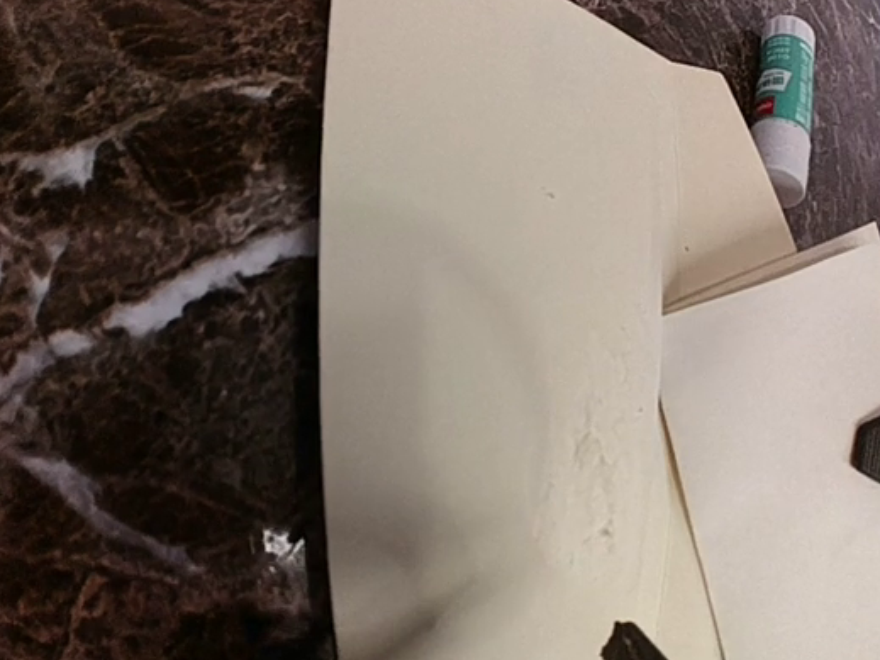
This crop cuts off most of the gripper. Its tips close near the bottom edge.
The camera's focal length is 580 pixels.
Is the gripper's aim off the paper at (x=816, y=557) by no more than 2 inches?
no
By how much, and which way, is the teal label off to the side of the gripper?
right 4.6 inches
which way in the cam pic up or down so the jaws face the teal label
up
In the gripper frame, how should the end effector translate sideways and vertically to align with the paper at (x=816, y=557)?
right 4.5 inches / down 1.6 inches
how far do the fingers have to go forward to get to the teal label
~5.4 inches
